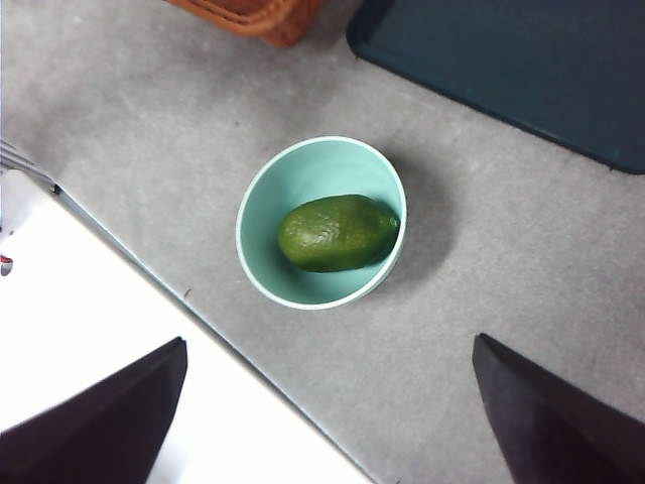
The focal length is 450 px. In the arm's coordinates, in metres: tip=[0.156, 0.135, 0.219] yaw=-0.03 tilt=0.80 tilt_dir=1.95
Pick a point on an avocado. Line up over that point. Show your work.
Avocado: pixel (336, 233)
Where the gripper would land: (445, 385)
Offset right in the image ≈ -0.053 m
Offset up in the image ≈ 0.091 m
Image right, in the arm's axes = (cos(yaw), sin(yaw)) = (cos(-0.03), sin(-0.03)) = (1.000, -0.030)
Image up, in the arm's axes = (-sin(yaw), cos(yaw)) = (0.030, 1.000)
Move = offset right × image right + offset up × image up = -0.053 × (1.000, -0.030) + 0.091 × (0.030, 1.000) = (-0.050, 0.093) m
New position = tip + move = (0.156, 0.135) + (-0.050, 0.093) = (0.106, 0.228) m
Length of the move = √((-0.050)² + 0.093²) = 0.106 m
Lined up before the move (within 0.02 m)? 0.106 ≥ 0.02, so no
